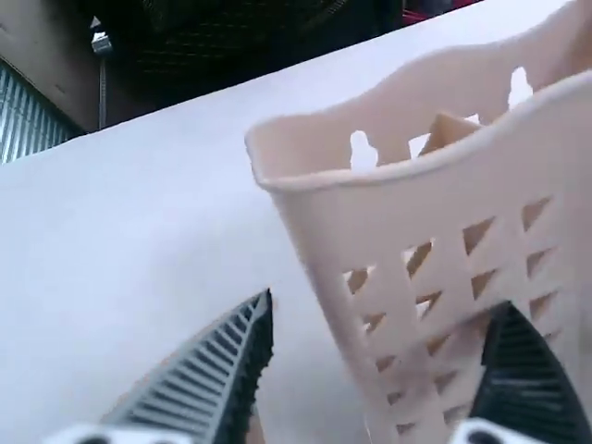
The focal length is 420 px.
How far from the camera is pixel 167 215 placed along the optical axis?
1.006 ft

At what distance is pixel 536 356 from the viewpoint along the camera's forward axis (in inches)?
3.81

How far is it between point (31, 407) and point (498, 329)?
0.278 meters

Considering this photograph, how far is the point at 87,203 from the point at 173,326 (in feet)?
0.446

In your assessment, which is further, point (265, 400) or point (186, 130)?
point (186, 130)

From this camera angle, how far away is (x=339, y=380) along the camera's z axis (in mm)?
229

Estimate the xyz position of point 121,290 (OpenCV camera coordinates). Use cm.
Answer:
(-11.7, 4.6, 28.6)

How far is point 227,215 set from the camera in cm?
29.5

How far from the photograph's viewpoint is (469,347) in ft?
0.422

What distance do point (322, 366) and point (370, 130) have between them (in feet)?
0.454

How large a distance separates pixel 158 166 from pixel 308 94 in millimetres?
133

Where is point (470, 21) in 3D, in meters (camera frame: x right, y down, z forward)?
(0.142, -0.162, 0.337)

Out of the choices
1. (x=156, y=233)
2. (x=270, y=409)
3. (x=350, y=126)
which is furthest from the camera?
(x=156, y=233)

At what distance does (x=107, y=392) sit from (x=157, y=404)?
0.659ft

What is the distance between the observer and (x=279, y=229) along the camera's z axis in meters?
0.281

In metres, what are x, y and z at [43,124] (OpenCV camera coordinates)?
(-0.530, -0.210, 0.891)

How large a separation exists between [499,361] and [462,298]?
0.025 m

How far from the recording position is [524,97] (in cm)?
29.4

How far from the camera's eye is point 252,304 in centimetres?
12.5

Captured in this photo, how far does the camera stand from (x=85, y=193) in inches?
13.26

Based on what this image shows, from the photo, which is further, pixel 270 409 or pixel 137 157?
pixel 137 157

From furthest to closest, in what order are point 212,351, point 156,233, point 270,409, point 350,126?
point 156,233
point 270,409
point 350,126
point 212,351

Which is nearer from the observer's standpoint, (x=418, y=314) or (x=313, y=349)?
(x=418, y=314)
